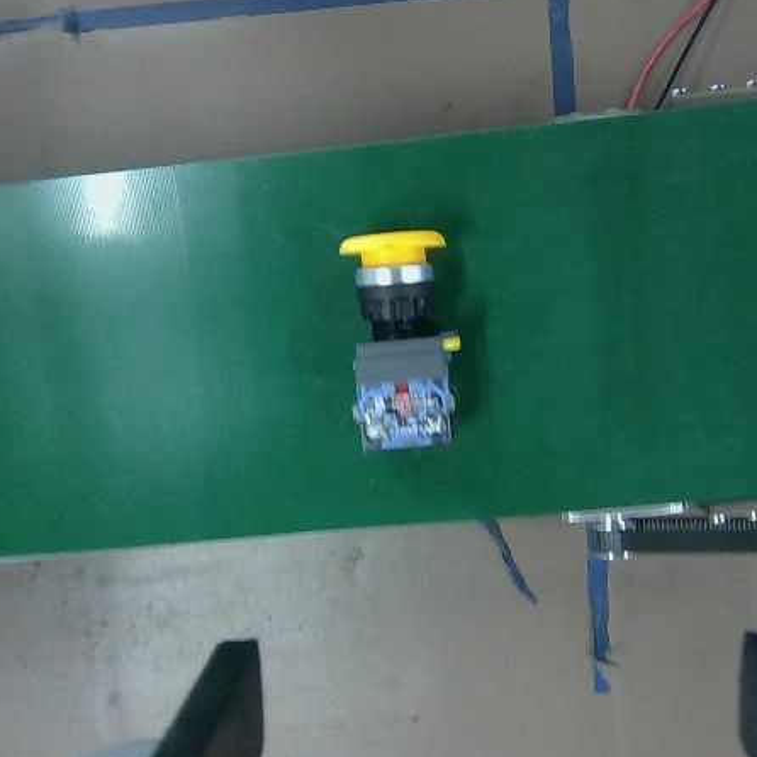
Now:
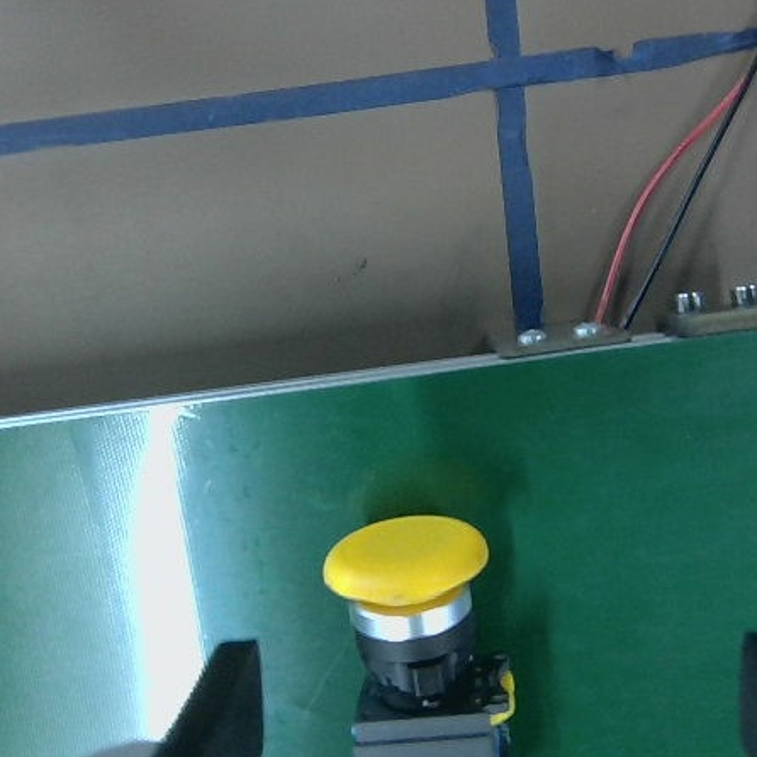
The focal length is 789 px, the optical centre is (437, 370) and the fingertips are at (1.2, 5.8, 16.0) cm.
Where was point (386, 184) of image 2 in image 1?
[468, 48]
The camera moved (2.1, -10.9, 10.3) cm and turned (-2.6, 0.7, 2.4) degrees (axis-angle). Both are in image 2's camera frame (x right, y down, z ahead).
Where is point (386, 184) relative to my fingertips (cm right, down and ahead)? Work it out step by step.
In image 1: (468, 48)
Lens distortion: small
Corrected for the turn = (468, 48) rotated by (2.6, -0.7, -2.4) degrees = (444, 5)
Shift in y = 5 - 184 = -179 px
Pixels from centre = 5 - 370 = -365 px
Depth = (focal length · move down - pixels from centre · move ahead) / shift = (789 · (-10.9) - (-365) · 10.3) / (-179) = (-8600.1 - (-3759.5)) / (-179) = -4840.6 / (-179) = 27.0 cm
Right of the camera = (x - centre x) · depth / focal length = (386 - 437) · 27.0 / 789 = -1.7 cm
Down from the camera = (y - centre y) · depth / focal length = (184 - 370) · 27.0 / 789 = -6.4 cm
From the fingertips = (right, down, depth) - fingertips = (-1.7, -6.4, 27.0) - (1.2, 5.8, 16.0) = (-2.9, -12.2, 11.0) cm
Would the fingertips close on that exact spot? no
